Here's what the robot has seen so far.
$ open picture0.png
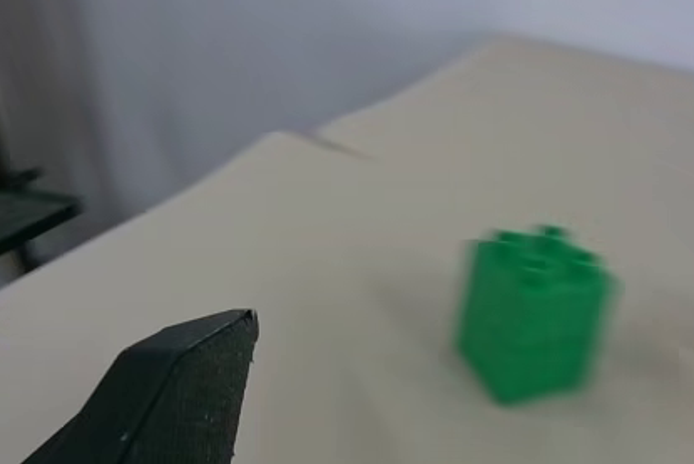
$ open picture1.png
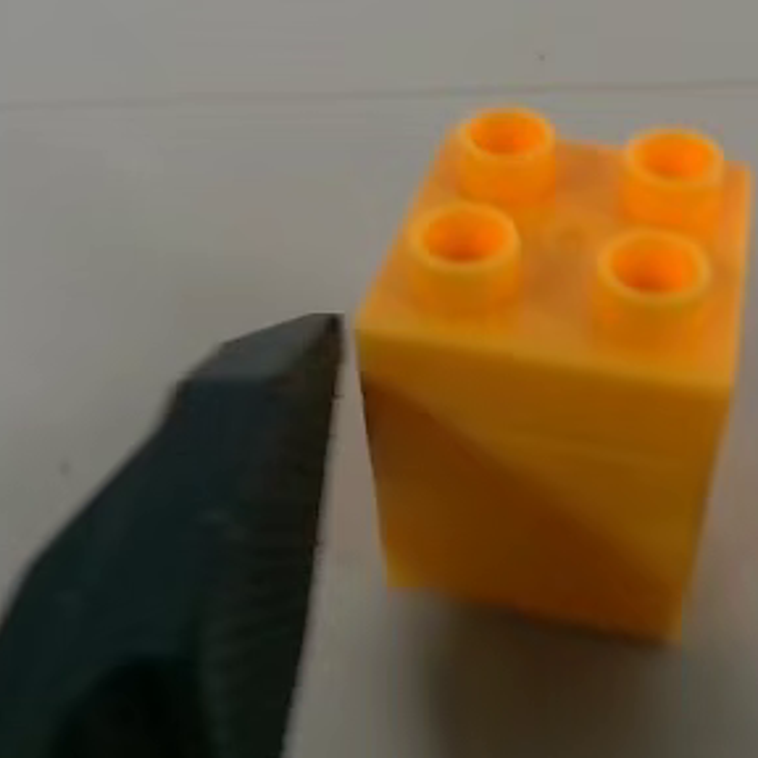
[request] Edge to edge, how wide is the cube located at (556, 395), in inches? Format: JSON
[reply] {"answer_in": 1.3}
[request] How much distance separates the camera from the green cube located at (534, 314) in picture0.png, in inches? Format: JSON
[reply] {"answer_in": 7.5}
